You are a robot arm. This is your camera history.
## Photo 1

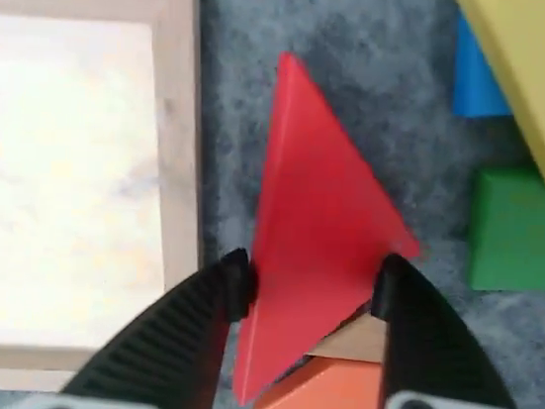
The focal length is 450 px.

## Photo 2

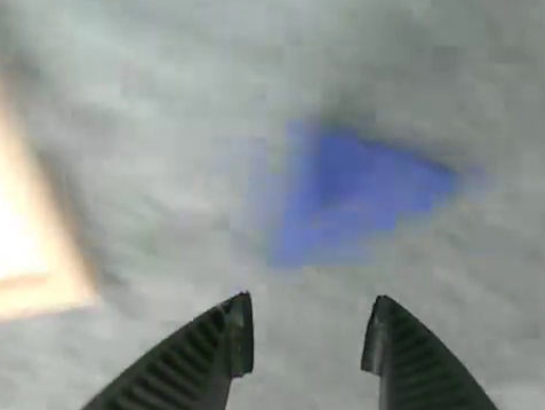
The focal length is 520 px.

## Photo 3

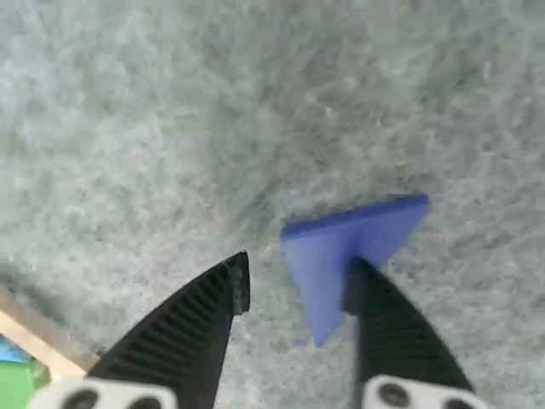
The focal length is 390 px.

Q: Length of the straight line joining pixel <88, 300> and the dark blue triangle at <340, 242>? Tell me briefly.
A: Roughly 9.7 cm.
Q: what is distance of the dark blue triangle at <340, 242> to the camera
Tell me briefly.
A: Somewhere near 12.4 cm.
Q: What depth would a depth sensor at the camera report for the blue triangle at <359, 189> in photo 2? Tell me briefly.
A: The camera is 16.0 cm from the blue triangle at <359, 189> in photo 2.
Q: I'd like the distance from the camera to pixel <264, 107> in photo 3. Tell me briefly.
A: About 11.0 cm.
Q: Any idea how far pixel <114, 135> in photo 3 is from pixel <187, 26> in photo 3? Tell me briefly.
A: Estimated: 3.9 cm.
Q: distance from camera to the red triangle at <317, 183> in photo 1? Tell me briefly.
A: It's roughly 10.5 cm from the lens.
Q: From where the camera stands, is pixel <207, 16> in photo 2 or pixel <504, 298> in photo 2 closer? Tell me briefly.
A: Pixel <207, 16> in photo 2 is the nearer one.
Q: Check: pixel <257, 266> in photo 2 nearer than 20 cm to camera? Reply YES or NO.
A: YES.
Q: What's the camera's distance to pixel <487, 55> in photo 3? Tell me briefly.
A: 10.0 cm.
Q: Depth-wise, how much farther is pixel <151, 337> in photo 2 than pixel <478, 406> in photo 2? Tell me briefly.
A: Roughly 9.6 cm farther from the camera.
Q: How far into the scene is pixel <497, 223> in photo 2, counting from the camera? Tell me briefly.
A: Somewhere near 16.2 cm.
